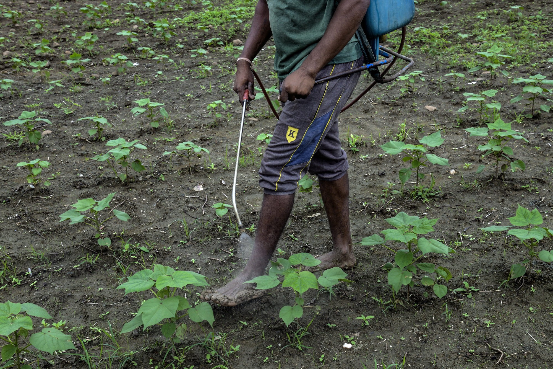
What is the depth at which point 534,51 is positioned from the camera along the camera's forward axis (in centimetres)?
531

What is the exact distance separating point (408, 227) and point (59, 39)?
22.6 feet

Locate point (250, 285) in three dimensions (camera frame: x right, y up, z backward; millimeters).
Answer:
(-136, -534, -2316)

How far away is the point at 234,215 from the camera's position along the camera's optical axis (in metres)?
3.19

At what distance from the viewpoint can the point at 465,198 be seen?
10.4 feet

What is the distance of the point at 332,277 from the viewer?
2.04 meters

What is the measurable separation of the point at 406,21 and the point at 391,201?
1494 millimetres

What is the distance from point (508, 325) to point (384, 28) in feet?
5.03

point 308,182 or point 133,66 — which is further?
point 133,66

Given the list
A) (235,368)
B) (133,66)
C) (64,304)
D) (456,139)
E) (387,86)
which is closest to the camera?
(235,368)

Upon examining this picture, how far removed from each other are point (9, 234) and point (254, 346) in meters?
2.02

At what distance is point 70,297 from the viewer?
2.48m

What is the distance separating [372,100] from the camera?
4.80 metres

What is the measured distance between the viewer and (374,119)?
442 cm

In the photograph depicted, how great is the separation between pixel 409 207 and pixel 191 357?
1.83 m

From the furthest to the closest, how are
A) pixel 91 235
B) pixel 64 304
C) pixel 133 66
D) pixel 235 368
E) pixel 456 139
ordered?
1. pixel 133 66
2. pixel 456 139
3. pixel 91 235
4. pixel 64 304
5. pixel 235 368

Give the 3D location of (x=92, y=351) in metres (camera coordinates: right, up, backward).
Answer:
(-0.90, -0.82, -2.14)

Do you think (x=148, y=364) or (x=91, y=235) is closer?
(x=148, y=364)

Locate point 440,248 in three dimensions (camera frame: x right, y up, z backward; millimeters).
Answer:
(766, -302, -2045)

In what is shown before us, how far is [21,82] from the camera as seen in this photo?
5512mm

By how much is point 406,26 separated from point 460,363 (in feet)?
19.0

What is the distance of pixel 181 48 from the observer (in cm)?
648

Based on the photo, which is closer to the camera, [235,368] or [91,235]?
[235,368]
